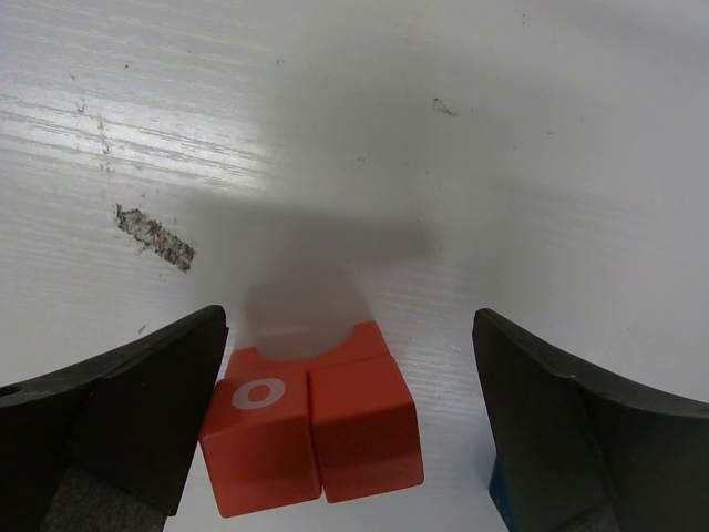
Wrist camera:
the red-orange block @ 255,437 grasp width	2.9 cm
the red-orange block @ 255,437 actual length	4.3 cm
